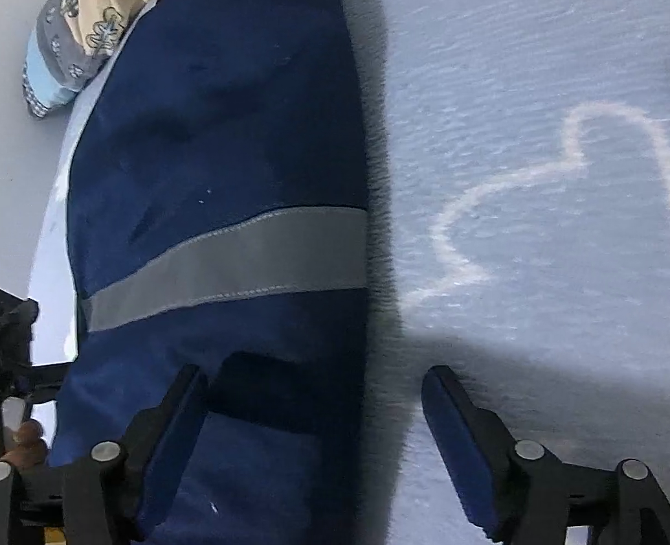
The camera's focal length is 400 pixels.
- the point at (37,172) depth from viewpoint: 72.7 centimetres.
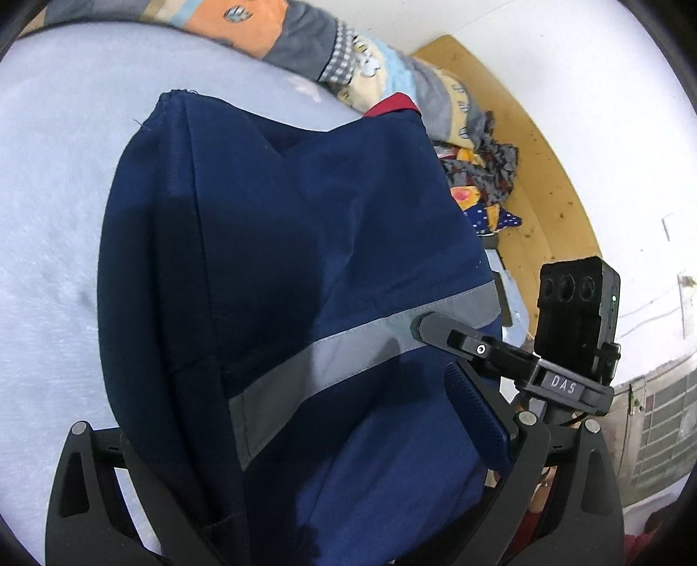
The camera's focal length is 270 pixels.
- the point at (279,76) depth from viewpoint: 36.3 centimetres.
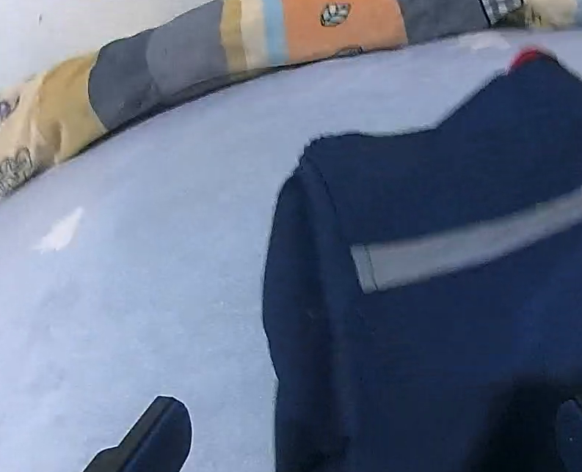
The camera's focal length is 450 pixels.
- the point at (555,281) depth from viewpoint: 16.1 centimetres.
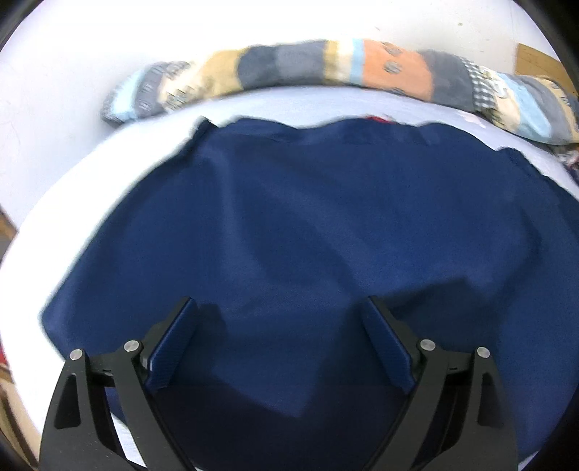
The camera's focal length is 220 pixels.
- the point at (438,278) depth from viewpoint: 10.7 centimetres.
